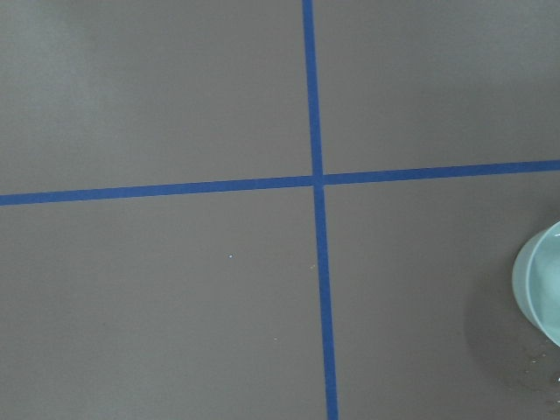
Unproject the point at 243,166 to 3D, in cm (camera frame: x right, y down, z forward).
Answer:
(-3.5, -4.4, 39.4)

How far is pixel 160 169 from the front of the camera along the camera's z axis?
0.395m

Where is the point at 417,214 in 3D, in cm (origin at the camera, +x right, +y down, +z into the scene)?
(13.1, 0.3, 38.7)

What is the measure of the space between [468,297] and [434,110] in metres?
0.182

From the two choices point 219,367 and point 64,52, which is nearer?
point 219,367

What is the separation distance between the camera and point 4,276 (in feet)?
1.280

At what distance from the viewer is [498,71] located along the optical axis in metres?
0.397

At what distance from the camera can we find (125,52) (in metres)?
0.405

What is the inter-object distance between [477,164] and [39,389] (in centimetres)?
46.8

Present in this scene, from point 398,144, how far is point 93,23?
1.077 feet

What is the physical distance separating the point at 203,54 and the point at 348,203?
0.205 metres

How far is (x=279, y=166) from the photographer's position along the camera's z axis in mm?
393

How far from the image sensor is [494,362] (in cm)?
37.5

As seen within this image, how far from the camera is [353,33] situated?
40.2cm

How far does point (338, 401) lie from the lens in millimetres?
375

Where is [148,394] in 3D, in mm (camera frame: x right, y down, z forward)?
(-123, 171, 379)

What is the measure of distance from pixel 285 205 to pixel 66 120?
0.232m

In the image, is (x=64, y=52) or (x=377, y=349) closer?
(x=377, y=349)

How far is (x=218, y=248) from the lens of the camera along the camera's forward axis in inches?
15.29

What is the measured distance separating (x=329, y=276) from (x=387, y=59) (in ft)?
0.718
